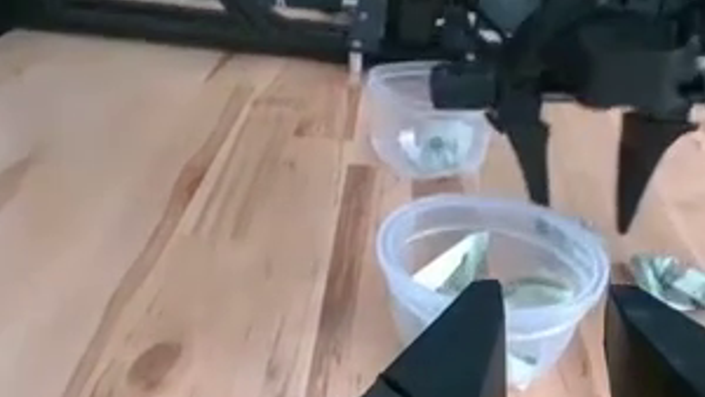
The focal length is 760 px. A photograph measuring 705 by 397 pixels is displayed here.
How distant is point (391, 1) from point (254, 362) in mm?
461

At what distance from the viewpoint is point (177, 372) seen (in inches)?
13.79

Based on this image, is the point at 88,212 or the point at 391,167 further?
the point at 391,167

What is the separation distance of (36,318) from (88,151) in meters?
0.185

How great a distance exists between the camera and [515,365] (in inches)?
12.78

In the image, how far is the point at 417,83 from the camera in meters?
0.553

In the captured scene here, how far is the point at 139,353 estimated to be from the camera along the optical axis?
36.1cm

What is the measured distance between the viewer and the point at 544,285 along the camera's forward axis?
0.362 meters

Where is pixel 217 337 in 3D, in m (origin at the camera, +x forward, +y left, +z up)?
(0.373, 0.061, -0.064)

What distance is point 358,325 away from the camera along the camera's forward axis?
0.383 m

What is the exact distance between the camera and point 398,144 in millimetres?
534

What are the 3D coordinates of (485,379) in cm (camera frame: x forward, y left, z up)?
(7.6, -1.3, -1.8)

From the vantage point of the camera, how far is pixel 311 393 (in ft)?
1.114

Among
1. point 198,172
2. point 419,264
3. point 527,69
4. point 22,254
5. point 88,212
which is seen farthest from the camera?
point 198,172

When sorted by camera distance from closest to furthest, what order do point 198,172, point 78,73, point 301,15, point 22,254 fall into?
point 22,254 → point 198,172 → point 78,73 → point 301,15

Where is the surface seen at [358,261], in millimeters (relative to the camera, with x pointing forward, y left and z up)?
(437, -5, -36)

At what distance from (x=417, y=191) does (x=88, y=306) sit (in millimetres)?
219

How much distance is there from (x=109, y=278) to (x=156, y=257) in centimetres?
2.8

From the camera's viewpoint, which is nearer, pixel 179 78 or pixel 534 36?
pixel 534 36

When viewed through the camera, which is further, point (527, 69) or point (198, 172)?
point (198, 172)

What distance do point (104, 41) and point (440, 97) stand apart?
451 millimetres

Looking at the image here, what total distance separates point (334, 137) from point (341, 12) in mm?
307

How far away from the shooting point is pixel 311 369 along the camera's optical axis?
35.4 cm
